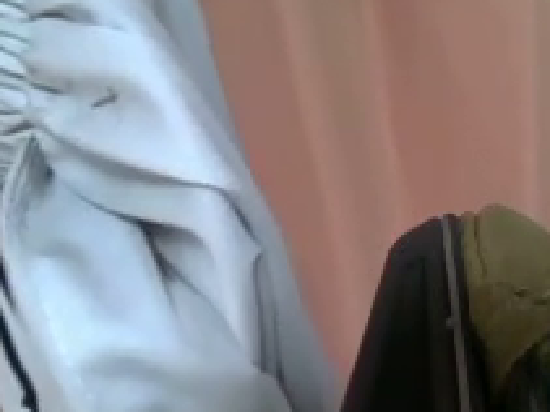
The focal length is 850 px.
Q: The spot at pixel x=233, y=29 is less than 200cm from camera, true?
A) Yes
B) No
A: A
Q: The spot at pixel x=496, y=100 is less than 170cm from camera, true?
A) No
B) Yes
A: B
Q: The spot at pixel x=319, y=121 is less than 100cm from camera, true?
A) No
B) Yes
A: B
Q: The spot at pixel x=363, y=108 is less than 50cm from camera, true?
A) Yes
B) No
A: B
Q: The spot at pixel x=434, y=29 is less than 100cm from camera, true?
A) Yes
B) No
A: A
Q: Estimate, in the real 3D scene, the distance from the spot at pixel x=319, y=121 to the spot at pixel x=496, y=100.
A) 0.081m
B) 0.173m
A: B
